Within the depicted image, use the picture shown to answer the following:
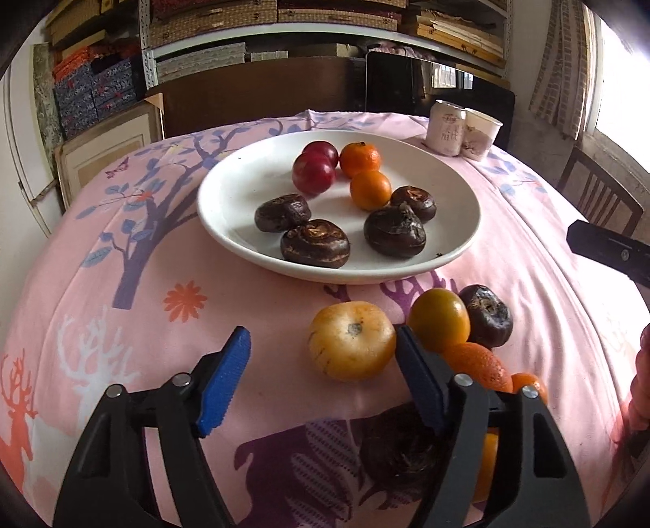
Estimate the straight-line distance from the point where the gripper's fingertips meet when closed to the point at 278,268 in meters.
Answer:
0.041

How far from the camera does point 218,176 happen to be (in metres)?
0.218

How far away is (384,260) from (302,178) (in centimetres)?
10.5

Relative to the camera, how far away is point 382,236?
6.46 inches

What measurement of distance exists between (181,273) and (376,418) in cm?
16.6

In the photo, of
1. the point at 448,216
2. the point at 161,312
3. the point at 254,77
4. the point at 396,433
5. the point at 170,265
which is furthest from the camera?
the point at 254,77

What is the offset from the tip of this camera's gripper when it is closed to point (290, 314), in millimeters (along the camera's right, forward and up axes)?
(-18, 21, 6)

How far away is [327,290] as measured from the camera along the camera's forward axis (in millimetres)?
164

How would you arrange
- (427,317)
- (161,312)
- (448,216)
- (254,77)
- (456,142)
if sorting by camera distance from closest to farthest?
(427,317) → (161,312) → (448,216) → (456,142) → (254,77)

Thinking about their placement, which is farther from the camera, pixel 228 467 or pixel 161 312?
pixel 161 312

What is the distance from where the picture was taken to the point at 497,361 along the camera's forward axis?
0.286ft

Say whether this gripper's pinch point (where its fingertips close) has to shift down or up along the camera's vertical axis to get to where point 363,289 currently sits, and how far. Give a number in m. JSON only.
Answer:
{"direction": "up", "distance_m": 0.020}

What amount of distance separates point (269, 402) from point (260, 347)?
0.033 meters

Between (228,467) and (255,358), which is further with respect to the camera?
(255,358)

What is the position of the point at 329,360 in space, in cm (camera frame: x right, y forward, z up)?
(0.4, 10.5, -4.1)

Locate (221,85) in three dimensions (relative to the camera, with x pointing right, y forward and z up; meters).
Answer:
(-0.408, 0.758, 0.745)

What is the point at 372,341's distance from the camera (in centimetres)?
10.7

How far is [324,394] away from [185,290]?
0.118 metres

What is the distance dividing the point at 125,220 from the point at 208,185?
0.128 meters

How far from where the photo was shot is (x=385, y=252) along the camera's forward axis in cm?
16.9

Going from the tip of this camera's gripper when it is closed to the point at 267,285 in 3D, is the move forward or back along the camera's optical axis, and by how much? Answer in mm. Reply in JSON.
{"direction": "forward", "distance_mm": 35}

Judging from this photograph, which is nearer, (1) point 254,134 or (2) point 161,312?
(2) point 161,312

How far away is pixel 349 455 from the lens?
9.7cm

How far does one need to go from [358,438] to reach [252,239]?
15.3cm

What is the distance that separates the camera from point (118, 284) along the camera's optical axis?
0.160 meters

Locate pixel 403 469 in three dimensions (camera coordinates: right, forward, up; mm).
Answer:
(34, 74, -84)

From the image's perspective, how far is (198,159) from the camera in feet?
1.037
